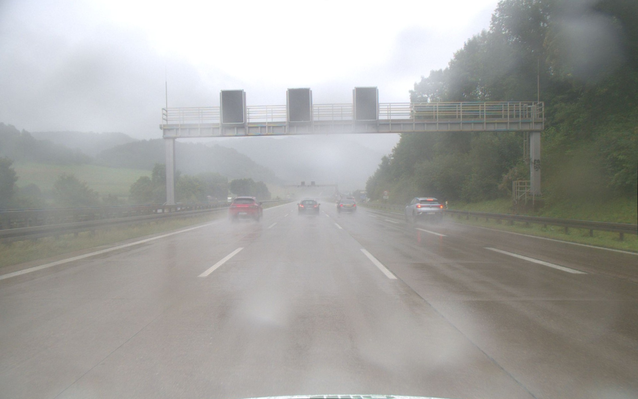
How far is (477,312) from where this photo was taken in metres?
7.48

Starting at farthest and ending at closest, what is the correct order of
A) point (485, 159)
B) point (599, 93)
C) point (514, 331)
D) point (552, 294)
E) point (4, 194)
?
point (4, 194) > point (485, 159) > point (599, 93) > point (552, 294) > point (514, 331)

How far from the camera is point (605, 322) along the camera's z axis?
7.03 m

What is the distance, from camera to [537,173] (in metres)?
34.3

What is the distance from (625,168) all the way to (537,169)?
370 inches

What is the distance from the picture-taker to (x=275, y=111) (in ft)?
110

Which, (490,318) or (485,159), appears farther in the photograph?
(485,159)

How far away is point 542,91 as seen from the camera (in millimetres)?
48782

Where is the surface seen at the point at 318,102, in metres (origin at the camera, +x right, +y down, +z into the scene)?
(-0.36, -5.60, 33.48)

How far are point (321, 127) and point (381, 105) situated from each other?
3967 millimetres

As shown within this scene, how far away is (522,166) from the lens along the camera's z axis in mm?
40306

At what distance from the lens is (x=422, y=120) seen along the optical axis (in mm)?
33983

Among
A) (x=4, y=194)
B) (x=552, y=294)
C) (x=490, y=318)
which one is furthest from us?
(x=4, y=194)

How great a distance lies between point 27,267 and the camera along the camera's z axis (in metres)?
12.8

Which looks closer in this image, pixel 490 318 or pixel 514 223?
pixel 490 318

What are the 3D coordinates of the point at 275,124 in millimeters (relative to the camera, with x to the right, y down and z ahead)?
(-3068, -4260, 33622)

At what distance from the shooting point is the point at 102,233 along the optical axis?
760 inches

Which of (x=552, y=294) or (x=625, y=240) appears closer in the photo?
(x=552, y=294)

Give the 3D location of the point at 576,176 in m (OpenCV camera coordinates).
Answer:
(14.50, -1.10, 30.89)

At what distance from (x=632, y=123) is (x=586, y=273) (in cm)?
2265

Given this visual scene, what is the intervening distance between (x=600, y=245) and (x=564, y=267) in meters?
6.69

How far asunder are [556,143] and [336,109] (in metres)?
15.1

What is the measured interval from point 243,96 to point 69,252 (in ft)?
64.9
